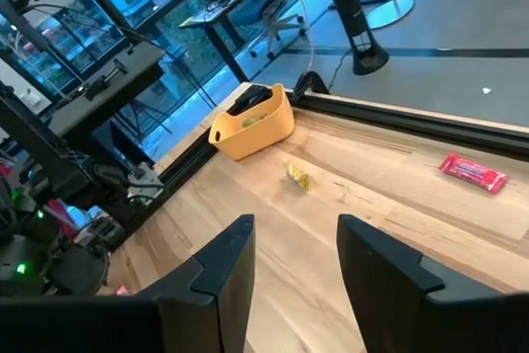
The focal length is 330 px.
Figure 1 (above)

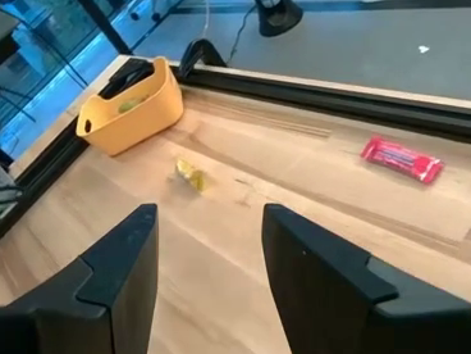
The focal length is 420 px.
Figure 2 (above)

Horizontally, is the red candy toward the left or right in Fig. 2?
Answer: right
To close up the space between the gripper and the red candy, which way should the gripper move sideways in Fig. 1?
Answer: right
